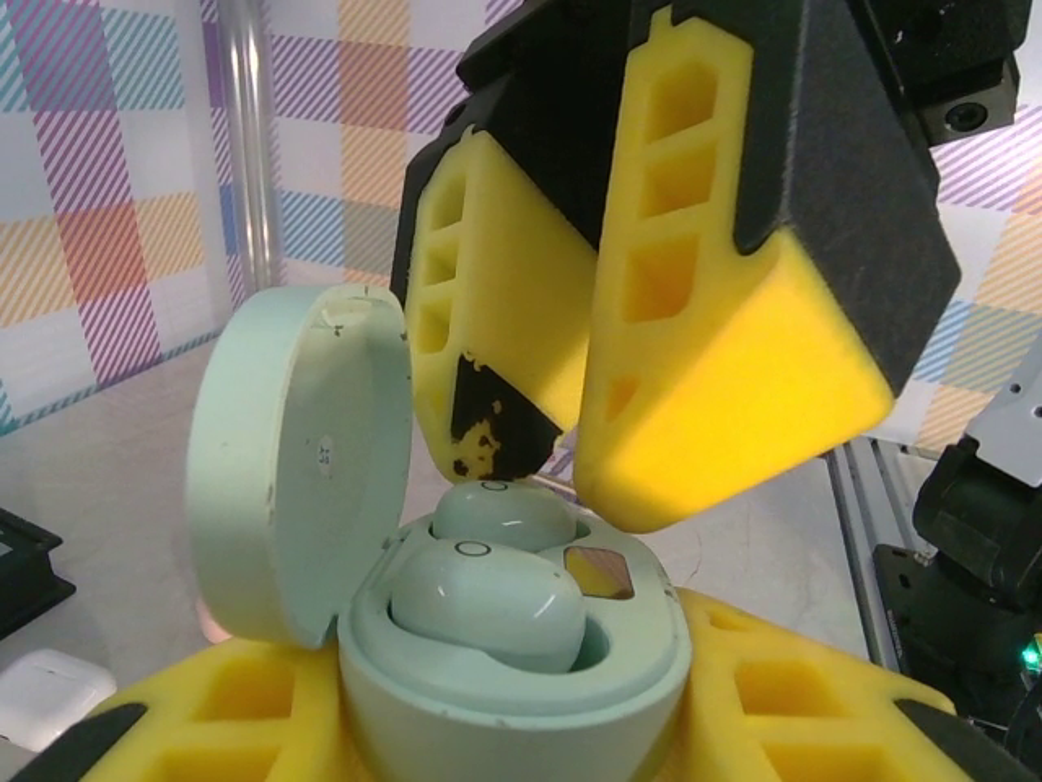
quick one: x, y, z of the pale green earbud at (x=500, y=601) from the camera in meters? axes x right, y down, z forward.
(-0.001, 0.020, 0.063)

